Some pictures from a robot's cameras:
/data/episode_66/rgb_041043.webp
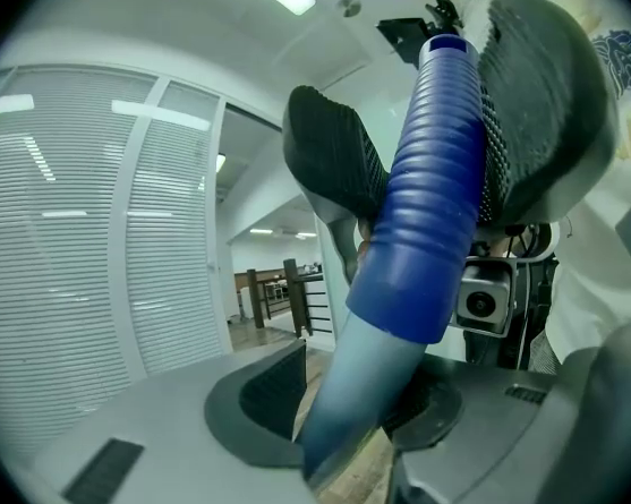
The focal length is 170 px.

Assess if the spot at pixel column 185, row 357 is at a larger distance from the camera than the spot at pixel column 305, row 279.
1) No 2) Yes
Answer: 1) No
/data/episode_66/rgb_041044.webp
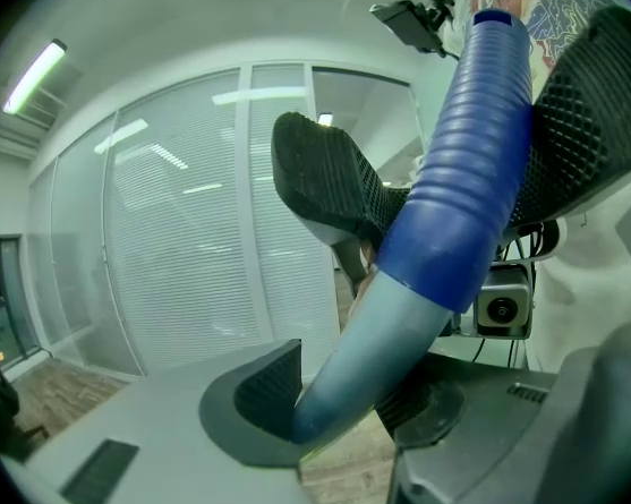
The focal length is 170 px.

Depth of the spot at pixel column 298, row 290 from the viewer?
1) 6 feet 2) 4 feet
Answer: 2) 4 feet
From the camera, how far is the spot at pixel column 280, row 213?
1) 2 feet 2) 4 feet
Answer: 2) 4 feet
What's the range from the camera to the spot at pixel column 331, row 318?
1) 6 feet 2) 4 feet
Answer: 2) 4 feet
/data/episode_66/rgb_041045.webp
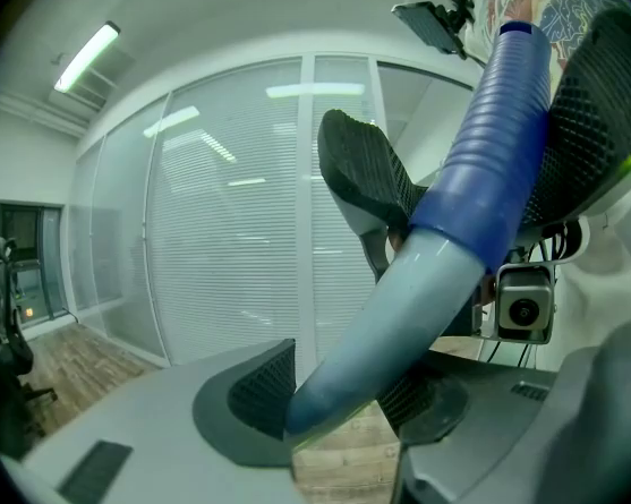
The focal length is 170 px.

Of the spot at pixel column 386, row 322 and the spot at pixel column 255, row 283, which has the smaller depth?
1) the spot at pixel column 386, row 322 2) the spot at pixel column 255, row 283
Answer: 1) the spot at pixel column 386, row 322
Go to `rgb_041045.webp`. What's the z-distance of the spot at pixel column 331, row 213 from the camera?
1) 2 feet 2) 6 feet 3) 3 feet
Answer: 3) 3 feet
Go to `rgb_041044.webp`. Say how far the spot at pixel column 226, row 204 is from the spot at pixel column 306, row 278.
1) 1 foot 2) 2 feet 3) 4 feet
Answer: 2) 2 feet
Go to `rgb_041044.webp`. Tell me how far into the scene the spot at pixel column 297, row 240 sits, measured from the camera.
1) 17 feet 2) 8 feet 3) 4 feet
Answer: 3) 4 feet
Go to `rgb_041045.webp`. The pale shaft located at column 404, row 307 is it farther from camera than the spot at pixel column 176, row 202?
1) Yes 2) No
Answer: 2) No
